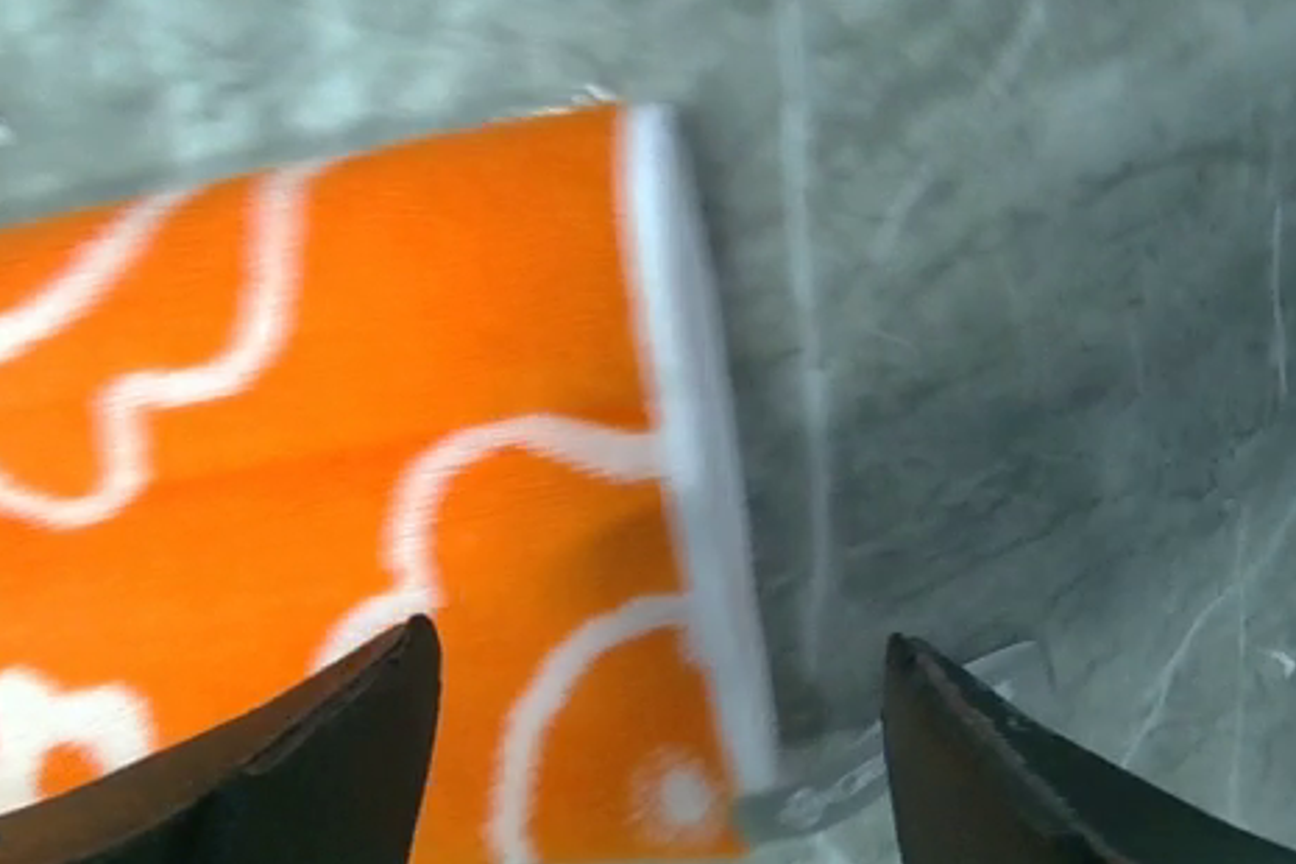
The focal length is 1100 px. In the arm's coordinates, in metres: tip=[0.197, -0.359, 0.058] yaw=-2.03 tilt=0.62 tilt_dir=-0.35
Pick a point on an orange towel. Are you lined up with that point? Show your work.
Orange towel: at (151, 450)
Spot straight below the gripper: (681, 588)
Offset right in the picture ≈ -0.089 m
Offset up in the picture ≈ 0.020 m
Picture right, in the arm's axes = (cos(yaw), sin(yaw)) = (cos(-2.03), sin(-2.03)) = (-0.443, -0.896)
Picture up, in the arm's axes = (-sin(yaw), cos(yaw)) = (0.896, -0.443)
Move = offset right · picture right + offset up · picture up = -0.089 · (-0.443, -0.896) + 0.020 · (0.896, -0.443) = (0.057, 0.071) m
Target = tip + move = (0.197, -0.359) + (0.057, 0.071) = (0.254, -0.288) m
Distance to move = √(0.057² + 0.071²) = 0.091 m
Lined up (within 0.02 m)? 0.091 ≥ 0.02, so no
